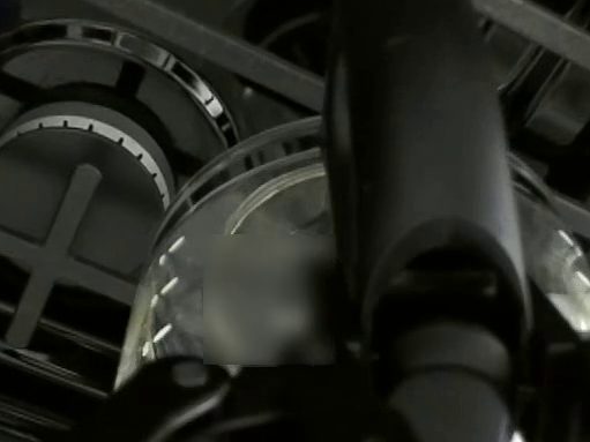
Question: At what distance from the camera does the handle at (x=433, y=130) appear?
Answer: It's about 15.9cm away.

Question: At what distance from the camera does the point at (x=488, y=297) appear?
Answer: It's about 14.9cm away.

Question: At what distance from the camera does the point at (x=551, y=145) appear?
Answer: It's about 32.9cm away.

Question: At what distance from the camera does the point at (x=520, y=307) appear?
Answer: It's about 14.4cm away.

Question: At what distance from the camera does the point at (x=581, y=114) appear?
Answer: It's about 31.9cm away.

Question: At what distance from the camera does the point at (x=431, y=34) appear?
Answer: It's about 17.5cm away.

